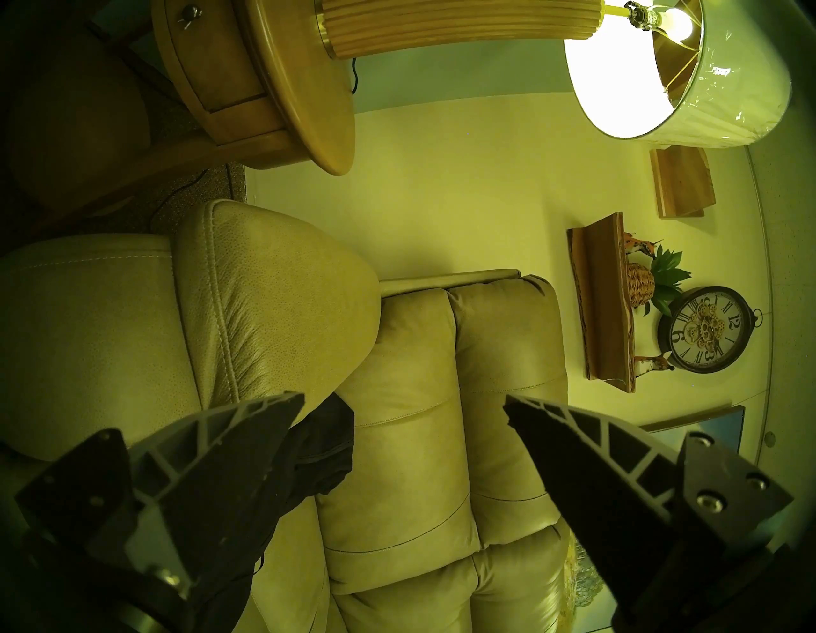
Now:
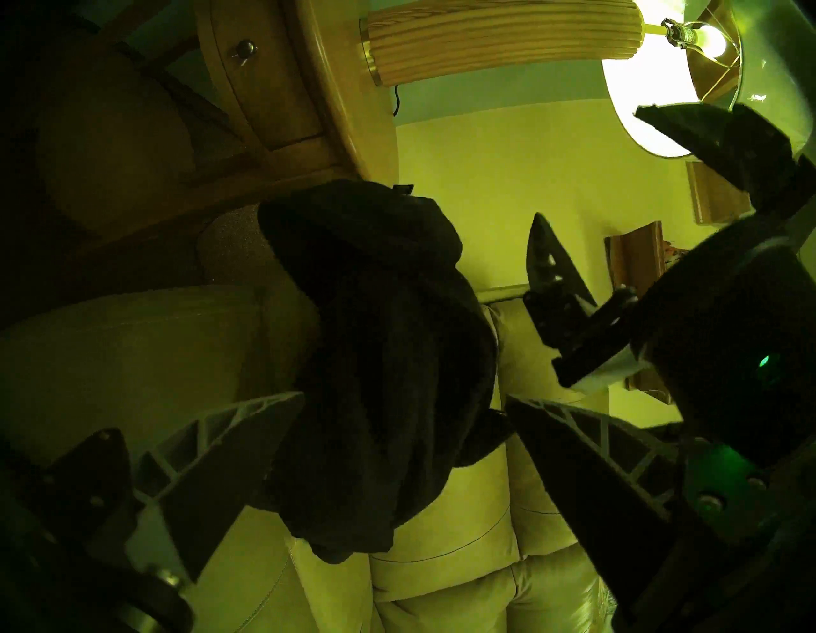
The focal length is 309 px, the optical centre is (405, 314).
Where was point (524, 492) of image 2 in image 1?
[483, 478]
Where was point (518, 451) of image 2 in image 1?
[477, 436]
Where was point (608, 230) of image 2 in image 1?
[570, 222]
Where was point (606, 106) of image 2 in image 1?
[570, 98]
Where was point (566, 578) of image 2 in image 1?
[528, 567]
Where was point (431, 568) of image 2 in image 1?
[389, 558]
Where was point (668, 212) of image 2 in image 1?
[630, 205]
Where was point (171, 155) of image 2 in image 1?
[126, 132]
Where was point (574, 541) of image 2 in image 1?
[537, 531]
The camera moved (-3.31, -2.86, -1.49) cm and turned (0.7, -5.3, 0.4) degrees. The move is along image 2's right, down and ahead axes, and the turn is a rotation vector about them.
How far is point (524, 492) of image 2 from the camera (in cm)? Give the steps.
Match in image 1: (483, 478)
Lens distortion: too large to triangulate
Depth by eye ≈ 72.8 cm
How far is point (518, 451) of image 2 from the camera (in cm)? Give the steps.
Match in image 1: (477, 436)
Lens distortion: small
With the camera's turn undone = (477, 436) rotated by (-0.7, 5.3, -0.4) degrees = (509, 443)
Disparity in x = 509 - 518 = -9 px, too small to triangulate
Depth by eye ≈ 73.0 cm
